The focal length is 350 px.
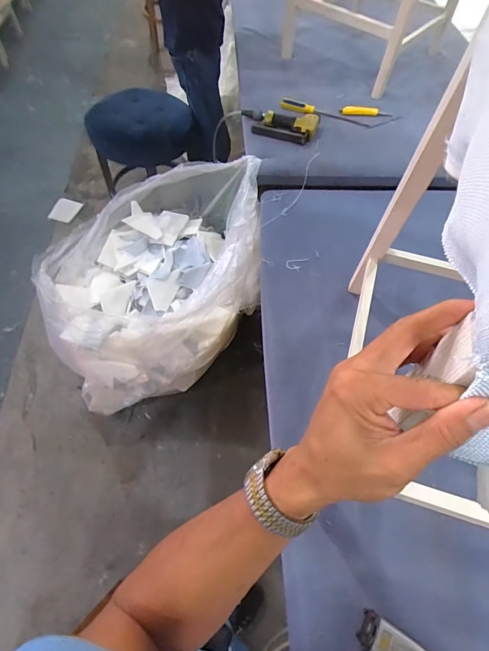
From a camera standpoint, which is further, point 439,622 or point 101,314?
point 101,314

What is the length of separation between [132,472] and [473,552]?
1161 mm

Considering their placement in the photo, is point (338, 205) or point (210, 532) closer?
point (210, 532)

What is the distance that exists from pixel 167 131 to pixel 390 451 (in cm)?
175.9

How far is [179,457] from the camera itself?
143.3cm

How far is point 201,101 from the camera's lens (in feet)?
4.879

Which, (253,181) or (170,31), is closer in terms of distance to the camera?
(253,181)

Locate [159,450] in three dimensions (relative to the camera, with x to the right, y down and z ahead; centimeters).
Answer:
(-34.1, 50.5, 142.4)

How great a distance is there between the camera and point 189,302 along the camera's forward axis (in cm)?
119.2

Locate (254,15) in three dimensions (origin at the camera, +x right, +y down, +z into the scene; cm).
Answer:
(4.6, -141.7, 161.6)

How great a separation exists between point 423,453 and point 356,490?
0.156 feet

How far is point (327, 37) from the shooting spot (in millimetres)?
1429

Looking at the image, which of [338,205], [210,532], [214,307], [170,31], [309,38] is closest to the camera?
[210,532]

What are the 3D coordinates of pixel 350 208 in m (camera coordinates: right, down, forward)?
(0.307, -0.338, 1.024)

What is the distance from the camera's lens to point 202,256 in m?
1.333

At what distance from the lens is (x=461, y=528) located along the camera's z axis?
0.631 meters

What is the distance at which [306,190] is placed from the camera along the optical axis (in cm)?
108.5

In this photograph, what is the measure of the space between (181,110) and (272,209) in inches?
35.93

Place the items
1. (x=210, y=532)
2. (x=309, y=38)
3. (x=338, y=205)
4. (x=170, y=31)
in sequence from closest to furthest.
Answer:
(x=210, y=532)
(x=338, y=205)
(x=170, y=31)
(x=309, y=38)

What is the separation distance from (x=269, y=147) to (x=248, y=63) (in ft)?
1.843

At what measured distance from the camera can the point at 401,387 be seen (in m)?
0.207

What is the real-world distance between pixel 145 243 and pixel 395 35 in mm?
1127

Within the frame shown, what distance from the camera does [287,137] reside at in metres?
1.130
